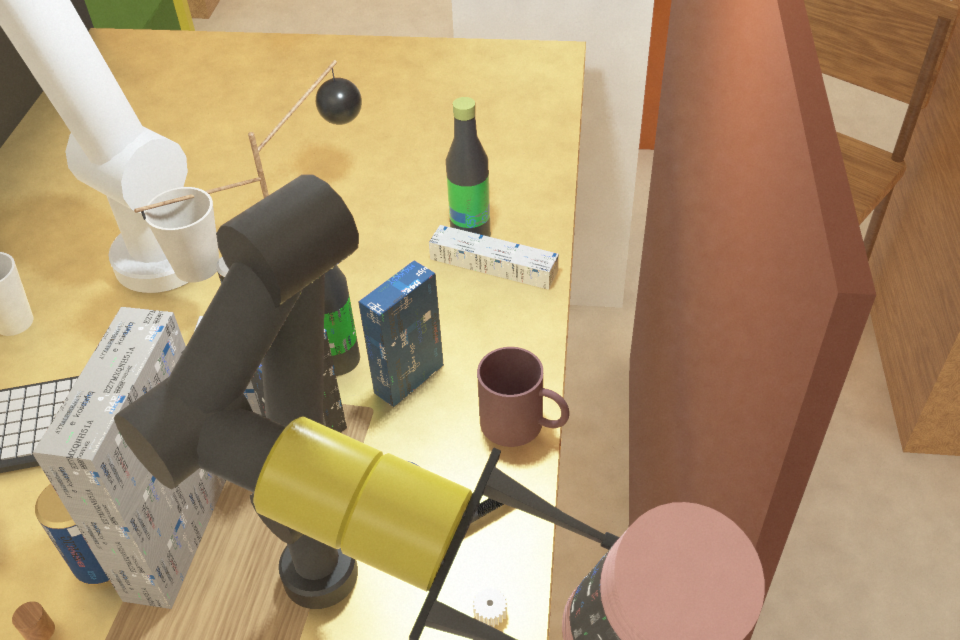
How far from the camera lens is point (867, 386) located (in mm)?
2393

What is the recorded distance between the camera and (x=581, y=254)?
2.483 m

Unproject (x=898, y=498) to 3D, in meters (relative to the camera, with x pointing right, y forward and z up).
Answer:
(0.933, 2.167, -0.398)

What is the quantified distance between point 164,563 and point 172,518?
4.6 centimetres

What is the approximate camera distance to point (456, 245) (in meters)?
1.387

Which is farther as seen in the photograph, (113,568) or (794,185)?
(113,568)

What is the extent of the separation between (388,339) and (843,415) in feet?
5.094

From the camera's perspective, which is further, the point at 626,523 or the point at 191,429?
the point at 626,523

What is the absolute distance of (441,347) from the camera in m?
1.249

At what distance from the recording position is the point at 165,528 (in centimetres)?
101.0

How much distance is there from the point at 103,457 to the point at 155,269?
0.552m

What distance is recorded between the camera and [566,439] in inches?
90.95

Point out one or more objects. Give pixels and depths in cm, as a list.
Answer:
- ball (338,101): 135.0 cm

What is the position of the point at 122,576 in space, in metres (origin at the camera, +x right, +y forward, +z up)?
(-0.371, 1.008, -0.266)

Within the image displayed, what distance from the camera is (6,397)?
1.240 metres

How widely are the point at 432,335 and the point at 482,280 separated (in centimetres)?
19.5

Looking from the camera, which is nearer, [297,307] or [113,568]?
[297,307]

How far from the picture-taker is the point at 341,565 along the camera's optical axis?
1.036 metres
